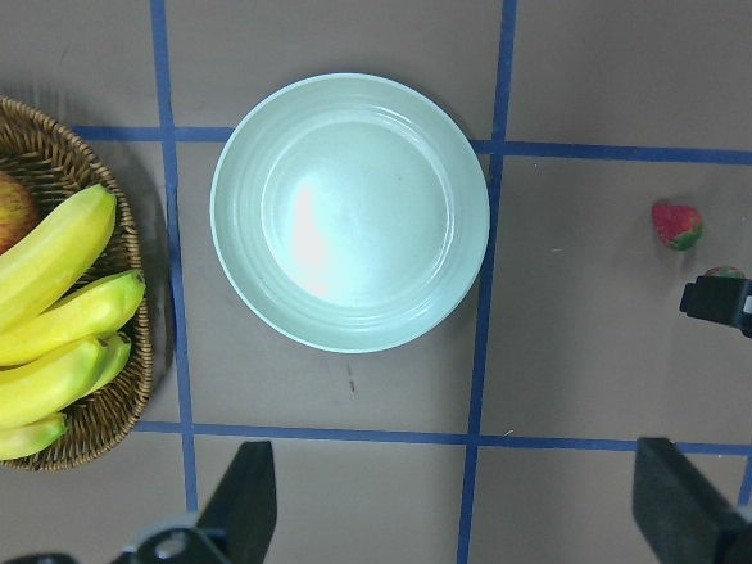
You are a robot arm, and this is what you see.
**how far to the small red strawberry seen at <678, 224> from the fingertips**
13.0 inches, roughly.

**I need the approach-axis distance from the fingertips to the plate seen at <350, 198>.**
11.7 inches ahead.

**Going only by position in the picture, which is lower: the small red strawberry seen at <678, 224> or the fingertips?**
The fingertips are lower in the picture.

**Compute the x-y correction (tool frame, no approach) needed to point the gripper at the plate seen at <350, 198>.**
2.4 inches left and 2.3 inches up, roughly.

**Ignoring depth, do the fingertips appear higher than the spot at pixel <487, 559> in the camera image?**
Yes.

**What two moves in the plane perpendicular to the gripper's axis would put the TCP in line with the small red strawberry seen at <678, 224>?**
Go 6.7 inches right and 1.6 inches up.

